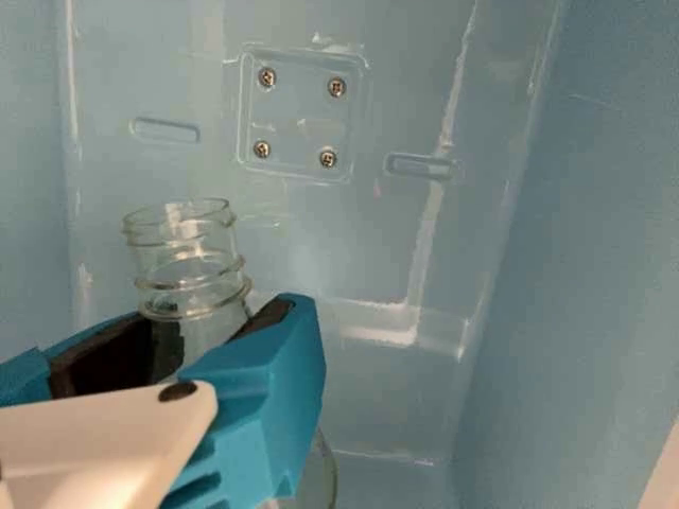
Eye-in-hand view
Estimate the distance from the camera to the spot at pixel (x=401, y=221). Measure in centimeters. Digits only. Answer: 19.9
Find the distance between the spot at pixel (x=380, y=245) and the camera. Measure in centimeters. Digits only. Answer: 20.2
